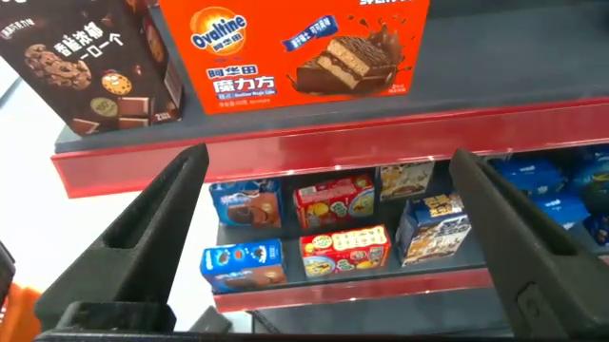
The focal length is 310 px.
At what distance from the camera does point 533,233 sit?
86 millimetres

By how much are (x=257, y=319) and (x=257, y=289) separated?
0.404 m

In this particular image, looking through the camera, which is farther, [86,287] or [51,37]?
[51,37]

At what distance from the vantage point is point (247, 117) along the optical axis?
0.773 feet

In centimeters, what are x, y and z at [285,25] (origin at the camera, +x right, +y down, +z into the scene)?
(-1.3, -9.2, 18.9)

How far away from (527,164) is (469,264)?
0.669 ft

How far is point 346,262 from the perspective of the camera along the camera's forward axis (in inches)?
20.32

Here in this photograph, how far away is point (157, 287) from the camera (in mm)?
86

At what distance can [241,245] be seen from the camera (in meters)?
0.493

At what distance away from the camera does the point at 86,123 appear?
0.225 meters

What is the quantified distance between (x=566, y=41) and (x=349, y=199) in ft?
1.202

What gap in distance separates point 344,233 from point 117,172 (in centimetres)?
35.5

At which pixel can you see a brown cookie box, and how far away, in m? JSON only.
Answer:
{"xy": [90, 66], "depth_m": 0.193}

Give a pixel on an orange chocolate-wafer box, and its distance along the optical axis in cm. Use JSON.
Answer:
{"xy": [296, 47], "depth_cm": 20.2}

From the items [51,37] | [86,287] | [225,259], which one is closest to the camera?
[86,287]

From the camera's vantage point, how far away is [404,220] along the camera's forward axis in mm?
499

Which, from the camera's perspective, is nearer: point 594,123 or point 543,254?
point 543,254

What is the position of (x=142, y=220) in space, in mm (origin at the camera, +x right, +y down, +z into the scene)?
(-47, 13, 88)

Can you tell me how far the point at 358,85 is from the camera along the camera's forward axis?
0.229m
